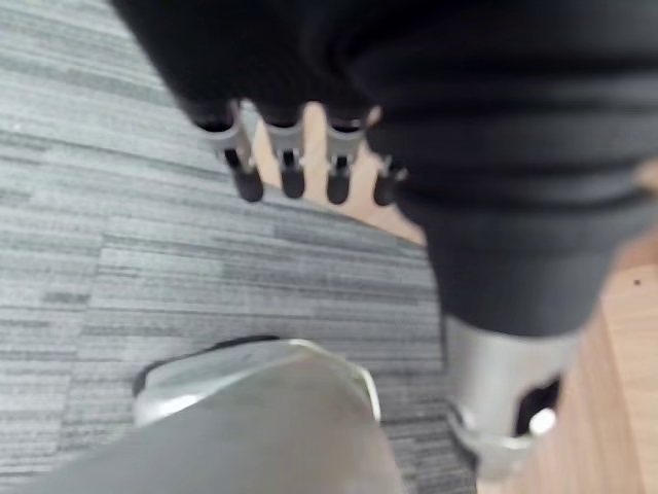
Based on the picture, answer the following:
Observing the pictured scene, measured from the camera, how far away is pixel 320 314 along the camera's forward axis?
498mm

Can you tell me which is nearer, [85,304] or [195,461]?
[195,461]

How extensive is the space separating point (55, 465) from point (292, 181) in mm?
431

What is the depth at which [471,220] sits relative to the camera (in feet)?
0.156

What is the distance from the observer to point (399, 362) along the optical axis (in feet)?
1.728

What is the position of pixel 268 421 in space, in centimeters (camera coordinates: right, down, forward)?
(-2.5, 6.0, 11.2)

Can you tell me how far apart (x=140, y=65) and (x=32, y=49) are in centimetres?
14.3

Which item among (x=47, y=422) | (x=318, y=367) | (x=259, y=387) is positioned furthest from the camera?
(x=47, y=422)

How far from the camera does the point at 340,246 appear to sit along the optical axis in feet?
1.795

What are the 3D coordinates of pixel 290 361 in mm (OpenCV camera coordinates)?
(-25, 57, 166)

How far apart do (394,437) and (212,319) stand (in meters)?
0.332

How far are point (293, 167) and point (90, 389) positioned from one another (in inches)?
15.76

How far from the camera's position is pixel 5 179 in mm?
393

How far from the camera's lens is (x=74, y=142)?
438mm

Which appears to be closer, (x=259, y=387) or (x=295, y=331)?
(x=259, y=387)

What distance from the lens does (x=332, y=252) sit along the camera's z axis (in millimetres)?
537

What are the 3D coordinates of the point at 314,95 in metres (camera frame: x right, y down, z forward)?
(-0.005, -0.035, 0.069)

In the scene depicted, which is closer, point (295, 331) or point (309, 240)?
point (295, 331)

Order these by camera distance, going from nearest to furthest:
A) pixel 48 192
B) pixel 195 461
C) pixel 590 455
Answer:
pixel 195 461, pixel 48 192, pixel 590 455

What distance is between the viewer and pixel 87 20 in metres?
0.499

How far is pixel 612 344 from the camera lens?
48.0 cm

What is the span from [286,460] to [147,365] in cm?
38.4

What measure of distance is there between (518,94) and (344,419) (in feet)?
0.412
